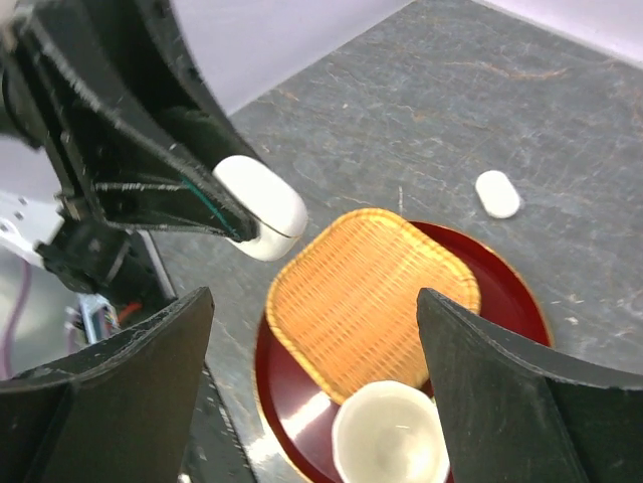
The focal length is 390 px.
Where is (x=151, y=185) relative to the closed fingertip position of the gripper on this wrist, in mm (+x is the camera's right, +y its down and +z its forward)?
(-79, -48, 39)

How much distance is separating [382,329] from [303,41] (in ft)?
2.04

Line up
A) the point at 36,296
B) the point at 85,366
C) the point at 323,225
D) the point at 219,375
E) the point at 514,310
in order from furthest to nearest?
the point at 36,296
the point at 323,225
the point at 219,375
the point at 514,310
the point at 85,366

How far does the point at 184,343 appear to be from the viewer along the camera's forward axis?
0.385ft

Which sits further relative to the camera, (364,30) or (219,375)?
(364,30)

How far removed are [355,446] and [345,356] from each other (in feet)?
0.39

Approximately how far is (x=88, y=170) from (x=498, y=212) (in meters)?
0.43

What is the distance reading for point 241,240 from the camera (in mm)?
191

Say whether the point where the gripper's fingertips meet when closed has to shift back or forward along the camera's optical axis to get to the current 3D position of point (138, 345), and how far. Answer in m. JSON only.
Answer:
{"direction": "back", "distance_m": 0.058}

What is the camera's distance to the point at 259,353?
0.43 meters

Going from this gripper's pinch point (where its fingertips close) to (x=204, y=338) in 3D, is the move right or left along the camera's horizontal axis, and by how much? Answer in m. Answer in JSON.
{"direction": "left", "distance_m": 0.039}

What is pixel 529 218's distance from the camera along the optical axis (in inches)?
18.24

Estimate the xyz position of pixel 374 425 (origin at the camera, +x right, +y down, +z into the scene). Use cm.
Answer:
(4.3, 14.4, 30.8)

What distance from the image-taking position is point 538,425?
6.8 centimetres

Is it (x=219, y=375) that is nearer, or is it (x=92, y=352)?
(x=92, y=352)

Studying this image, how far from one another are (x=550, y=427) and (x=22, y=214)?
504 mm

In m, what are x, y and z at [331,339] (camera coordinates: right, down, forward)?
(0.012, 0.105, 0.426)

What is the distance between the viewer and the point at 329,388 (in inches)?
15.28

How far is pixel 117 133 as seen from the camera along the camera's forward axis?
181 mm

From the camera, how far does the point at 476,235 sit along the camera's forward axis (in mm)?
469

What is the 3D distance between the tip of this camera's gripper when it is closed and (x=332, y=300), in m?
0.31

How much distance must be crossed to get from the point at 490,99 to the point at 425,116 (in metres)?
0.10

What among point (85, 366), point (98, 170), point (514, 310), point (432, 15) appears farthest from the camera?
point (432, 15)

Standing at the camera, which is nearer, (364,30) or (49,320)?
(49,320)

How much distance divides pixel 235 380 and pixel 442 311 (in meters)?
0.38

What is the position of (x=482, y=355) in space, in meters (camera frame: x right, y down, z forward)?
(0.038, 0.026, 0.090)

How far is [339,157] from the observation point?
0.59m
